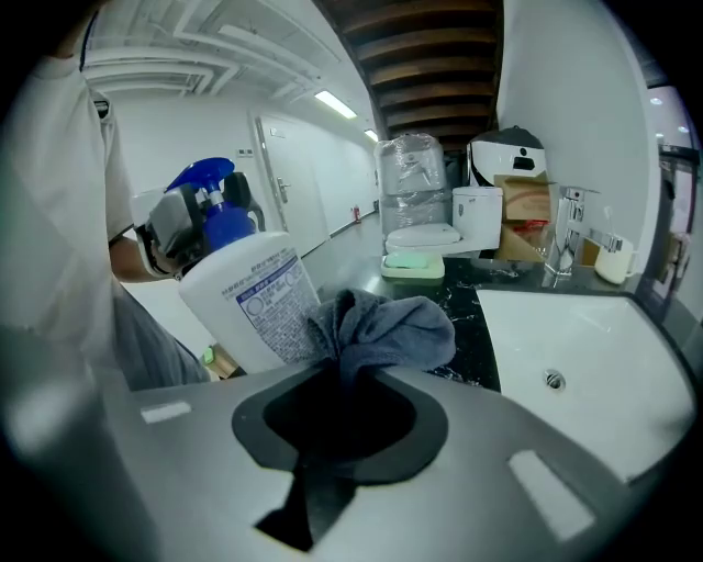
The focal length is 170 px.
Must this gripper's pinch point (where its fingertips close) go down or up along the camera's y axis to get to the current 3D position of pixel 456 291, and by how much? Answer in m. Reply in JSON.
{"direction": "up", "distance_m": 0.028}

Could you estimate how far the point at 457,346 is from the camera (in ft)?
0.53

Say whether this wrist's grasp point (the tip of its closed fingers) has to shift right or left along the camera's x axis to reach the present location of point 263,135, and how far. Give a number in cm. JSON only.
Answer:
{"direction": "left", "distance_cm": 103.5}

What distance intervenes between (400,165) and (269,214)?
5.105 feet

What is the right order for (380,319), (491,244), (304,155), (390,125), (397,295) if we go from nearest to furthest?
(380,319) → (397,295) → (491,244) → (390,125) → (304,155)

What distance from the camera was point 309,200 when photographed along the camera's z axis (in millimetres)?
2424

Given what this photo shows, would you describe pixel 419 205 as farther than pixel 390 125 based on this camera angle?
No

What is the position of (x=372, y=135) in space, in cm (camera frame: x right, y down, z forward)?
(63.5, -362.2, 348.9)

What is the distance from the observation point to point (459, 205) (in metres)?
0.85

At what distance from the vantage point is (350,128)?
10.580 ft

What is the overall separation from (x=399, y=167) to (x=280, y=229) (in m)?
1.58

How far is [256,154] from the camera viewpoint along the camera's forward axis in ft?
5.11

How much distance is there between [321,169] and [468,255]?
8.922 ft

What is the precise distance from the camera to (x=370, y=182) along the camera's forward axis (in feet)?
14.82

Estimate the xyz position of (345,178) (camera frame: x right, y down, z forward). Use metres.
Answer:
(-0.059, -2.136, 3.306)

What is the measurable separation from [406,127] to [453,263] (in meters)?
2.19

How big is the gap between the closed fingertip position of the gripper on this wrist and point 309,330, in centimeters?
2.6

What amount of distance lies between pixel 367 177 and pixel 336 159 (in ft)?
5.21

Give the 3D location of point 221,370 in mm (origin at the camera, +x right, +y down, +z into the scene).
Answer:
(-1047, 778, 1068)

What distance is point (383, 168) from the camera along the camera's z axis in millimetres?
1136

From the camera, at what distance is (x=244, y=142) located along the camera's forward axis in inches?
54.66

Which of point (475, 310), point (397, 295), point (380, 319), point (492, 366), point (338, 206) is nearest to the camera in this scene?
point (380, 319)

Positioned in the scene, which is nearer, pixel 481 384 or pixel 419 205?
pixel 481 384

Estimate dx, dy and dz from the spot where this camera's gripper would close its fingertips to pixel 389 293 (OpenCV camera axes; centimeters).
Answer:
(7.9, -2.3, 17.9)

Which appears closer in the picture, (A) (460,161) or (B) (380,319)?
(B) (380,319)

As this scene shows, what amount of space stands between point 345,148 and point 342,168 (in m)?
0.58

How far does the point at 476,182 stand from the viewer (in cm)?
92.9
